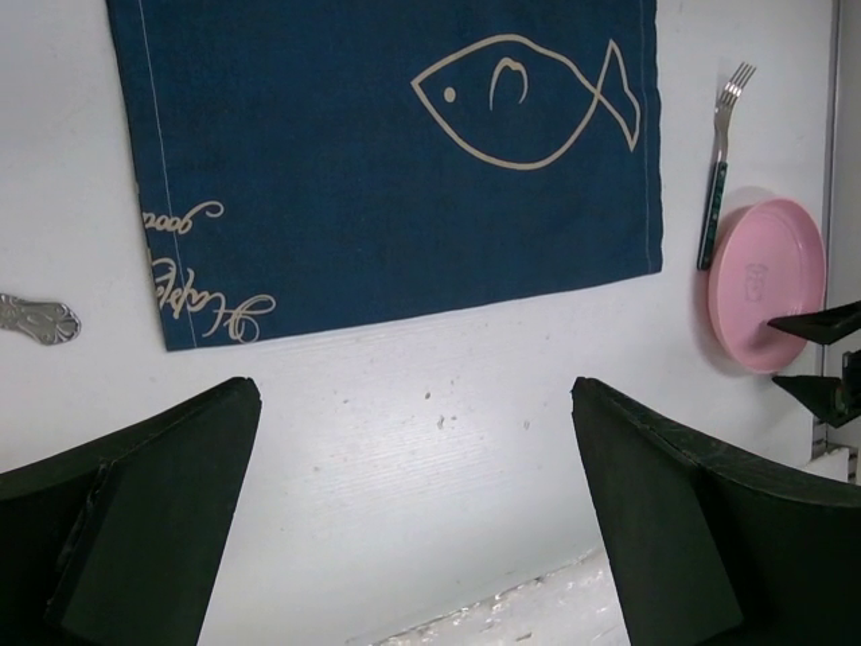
### Is the blue cloth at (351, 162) less than 0.5 m away from the gripper tips or not? Answer in JSON.
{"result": true}

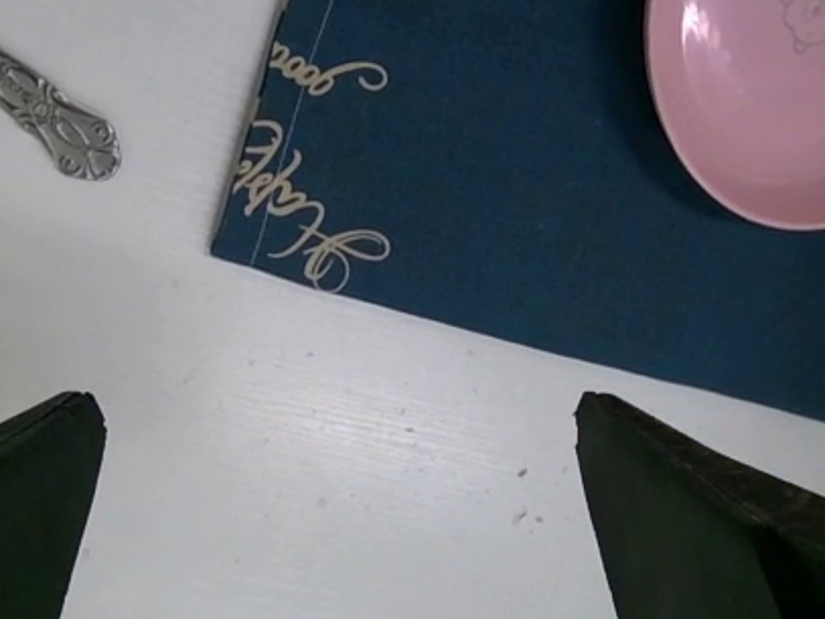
### Is the knife less than 0.4 m away from the gripper tips or not? Answer in JSON.
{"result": true}

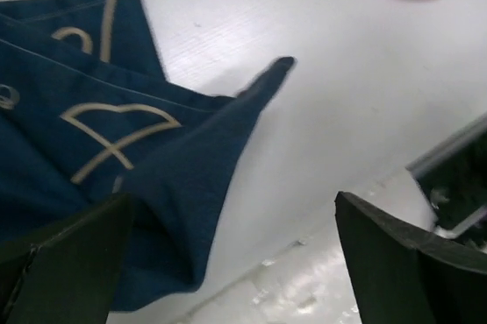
### Is the blue cloth at (67, 128) less than 0.1 m away from the gripper tips or not? Answer in JSON.
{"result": false}

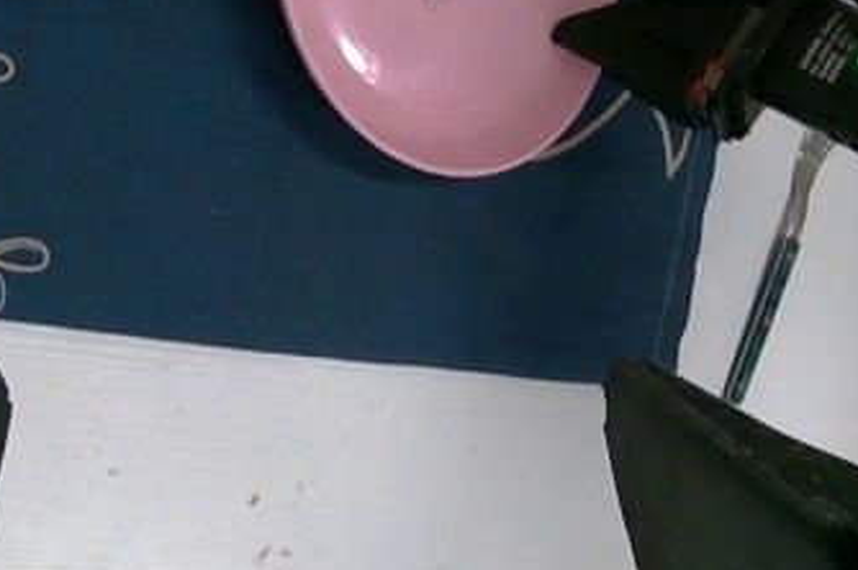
### Is the blue cloth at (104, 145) less than 0.4 m away from the gripper tips or not? Answer in JSON.
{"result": true}

